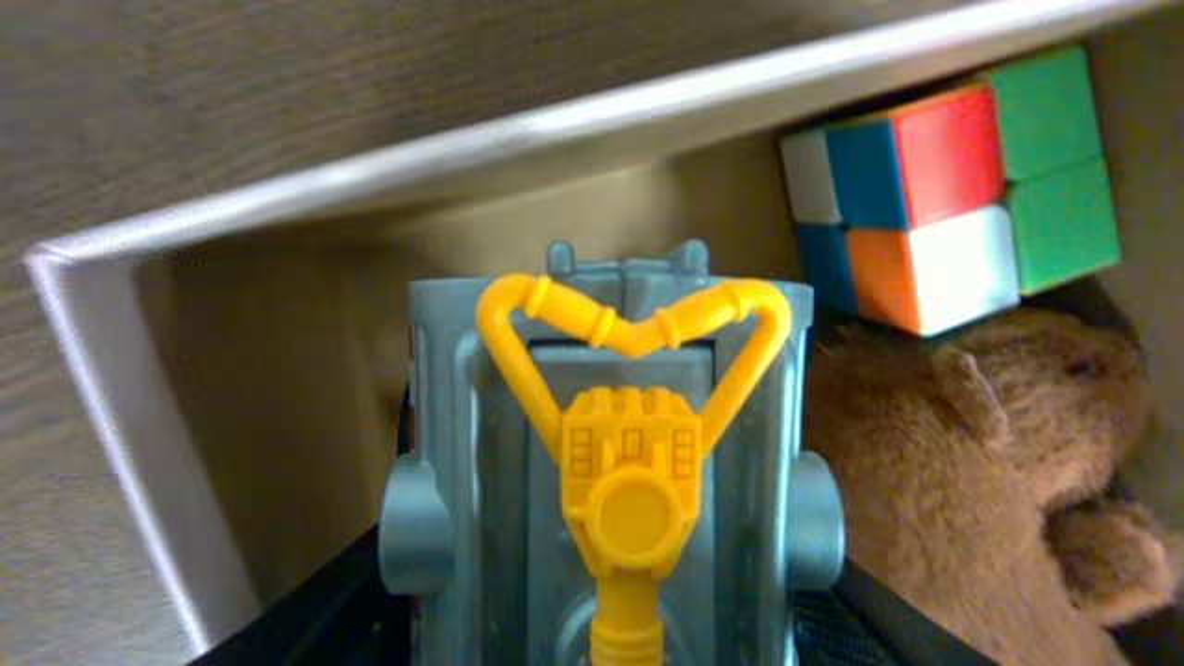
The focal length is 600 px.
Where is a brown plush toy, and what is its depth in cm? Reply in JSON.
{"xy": [972, 428], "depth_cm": 12.5}
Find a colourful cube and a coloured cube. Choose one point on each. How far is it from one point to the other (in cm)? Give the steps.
Colourful cube: at (1049, 137), depth: about 12.6 cm
Coloured cube: at (935, 278), depth: about 13.0 cm
Offset across the image: about 3.8 cm
Depth offset = 13.0 - 12.6 = 0.4 cm
Straight-line distance = sqrt(offset across the image^2 + depth offset^2) = sqrt(3.8^2 + 0.4^2) = 3.8 cm
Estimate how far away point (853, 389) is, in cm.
13.8
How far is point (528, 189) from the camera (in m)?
0.17
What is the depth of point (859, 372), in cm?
14.0
